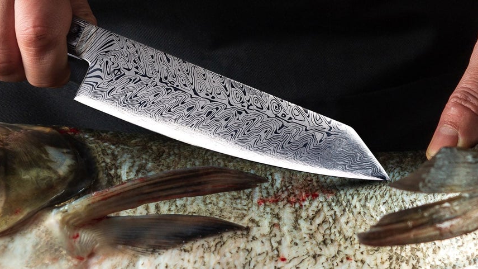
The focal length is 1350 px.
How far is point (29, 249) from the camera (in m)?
0.736
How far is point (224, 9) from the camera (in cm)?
90.6
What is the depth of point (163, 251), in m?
0.745
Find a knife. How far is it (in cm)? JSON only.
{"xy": [210, 109], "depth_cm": 77.1}
